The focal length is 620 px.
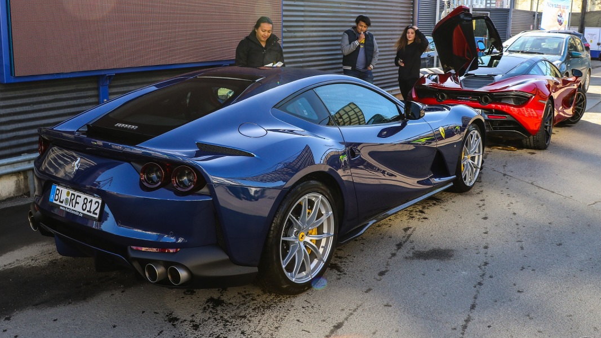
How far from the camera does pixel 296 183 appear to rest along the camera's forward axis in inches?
147

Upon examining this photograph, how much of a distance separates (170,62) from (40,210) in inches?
176

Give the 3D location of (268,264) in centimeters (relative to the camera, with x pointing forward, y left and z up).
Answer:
(363, 18, -56)

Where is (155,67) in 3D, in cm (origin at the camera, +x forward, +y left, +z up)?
(762, 178, 124)

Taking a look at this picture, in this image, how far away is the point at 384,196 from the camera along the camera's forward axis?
469 cm

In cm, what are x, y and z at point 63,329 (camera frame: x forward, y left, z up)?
(344, 132, -89)

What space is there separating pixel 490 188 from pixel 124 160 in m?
4.63

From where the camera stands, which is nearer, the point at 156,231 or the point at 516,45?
the point at 156,231

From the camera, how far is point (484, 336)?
348 cm

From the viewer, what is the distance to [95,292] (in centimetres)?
393

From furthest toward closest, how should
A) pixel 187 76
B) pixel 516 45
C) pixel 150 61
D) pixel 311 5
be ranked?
1. pixel 516 45
2. pixel 311 5
3. pixel 150 61
4. pixel 187 76

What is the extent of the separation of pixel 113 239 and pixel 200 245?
47 centimetres

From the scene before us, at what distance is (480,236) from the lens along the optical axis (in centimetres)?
526

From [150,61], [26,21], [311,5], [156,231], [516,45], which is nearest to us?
[156,231]

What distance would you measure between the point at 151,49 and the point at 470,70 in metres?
4.53

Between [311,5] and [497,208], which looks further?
[311,5]

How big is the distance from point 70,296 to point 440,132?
339 centimetres

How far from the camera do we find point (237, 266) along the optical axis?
3.48m

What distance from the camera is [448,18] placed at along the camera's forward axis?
9150mm

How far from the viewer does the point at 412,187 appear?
509 cm

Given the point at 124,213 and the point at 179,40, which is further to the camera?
the point at 179,40

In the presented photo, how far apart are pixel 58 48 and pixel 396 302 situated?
450cm

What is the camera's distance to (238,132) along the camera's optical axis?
12.1ft
